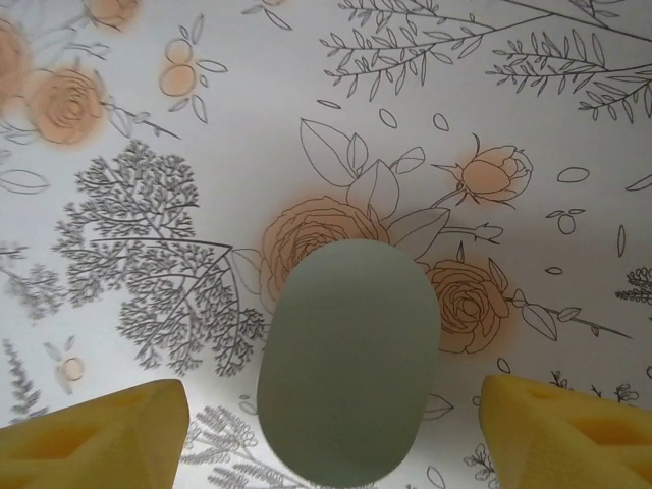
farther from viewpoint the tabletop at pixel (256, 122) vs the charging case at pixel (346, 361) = The tabletop.
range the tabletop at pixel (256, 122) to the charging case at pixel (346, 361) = 8 cm.
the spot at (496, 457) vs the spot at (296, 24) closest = The spot at (496, 457).
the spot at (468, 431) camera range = 11 cm.
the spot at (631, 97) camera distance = 11 cm.
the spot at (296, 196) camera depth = 12 cm.
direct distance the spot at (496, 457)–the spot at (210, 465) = 8 cm.
